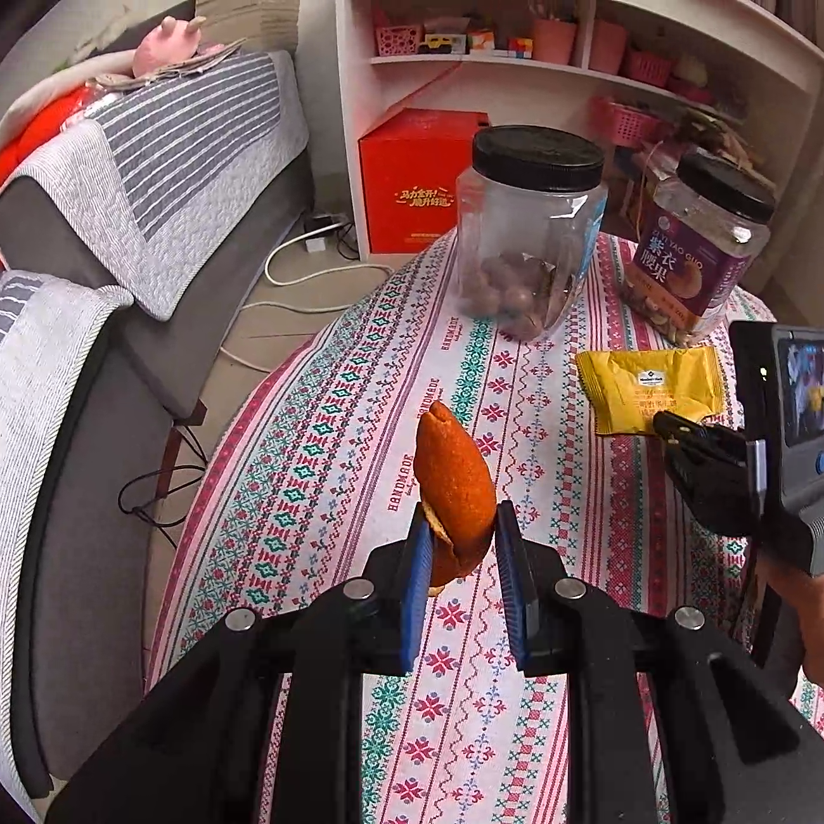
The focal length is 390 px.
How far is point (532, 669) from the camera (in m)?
0.065
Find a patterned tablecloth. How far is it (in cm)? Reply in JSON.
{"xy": [345, 393], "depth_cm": 29.1}
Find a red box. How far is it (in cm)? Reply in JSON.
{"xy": [415, 177], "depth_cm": 68.2}
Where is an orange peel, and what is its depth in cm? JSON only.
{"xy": [453, 481], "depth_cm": 10.5}
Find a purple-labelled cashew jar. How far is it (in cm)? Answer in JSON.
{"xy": [700, 248], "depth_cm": 25.2}
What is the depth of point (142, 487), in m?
0.410
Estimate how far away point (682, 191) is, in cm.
23.9
